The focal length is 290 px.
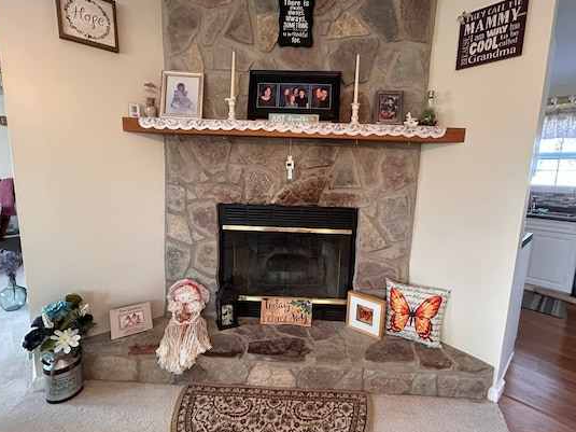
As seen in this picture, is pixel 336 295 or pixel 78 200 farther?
pixel 336 295

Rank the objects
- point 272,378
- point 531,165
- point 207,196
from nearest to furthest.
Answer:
point 531,165 → point 272,378 → point 207,196

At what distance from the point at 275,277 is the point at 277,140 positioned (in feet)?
3.16

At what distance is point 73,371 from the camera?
5.10 ft

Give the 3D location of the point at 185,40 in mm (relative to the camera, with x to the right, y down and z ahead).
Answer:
(-623, -1076, 1780)

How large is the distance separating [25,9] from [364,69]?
1.75 m

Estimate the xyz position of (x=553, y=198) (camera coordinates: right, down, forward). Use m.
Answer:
(3.29, -0.21, 3.39)

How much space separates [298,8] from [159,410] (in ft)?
7.67

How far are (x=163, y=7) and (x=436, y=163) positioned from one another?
1910 mm

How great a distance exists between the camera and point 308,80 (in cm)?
172

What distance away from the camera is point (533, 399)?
1.56m

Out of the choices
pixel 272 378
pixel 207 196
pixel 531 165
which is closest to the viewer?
pixel 531 165

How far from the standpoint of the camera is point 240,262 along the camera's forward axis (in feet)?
6.70

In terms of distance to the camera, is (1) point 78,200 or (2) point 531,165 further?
(1) point 78,200

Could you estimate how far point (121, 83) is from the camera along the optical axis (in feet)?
5.56

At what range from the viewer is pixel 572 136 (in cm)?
312

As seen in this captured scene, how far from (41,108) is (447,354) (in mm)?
2566

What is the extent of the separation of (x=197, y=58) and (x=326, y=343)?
192 cm

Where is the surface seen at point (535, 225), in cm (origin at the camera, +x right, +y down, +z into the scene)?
(269, 11, 298)

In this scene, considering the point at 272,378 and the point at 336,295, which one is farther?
the point at 336,295

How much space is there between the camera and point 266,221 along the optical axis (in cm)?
192

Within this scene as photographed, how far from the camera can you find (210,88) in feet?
5.93

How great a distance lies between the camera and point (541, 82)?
130 cm
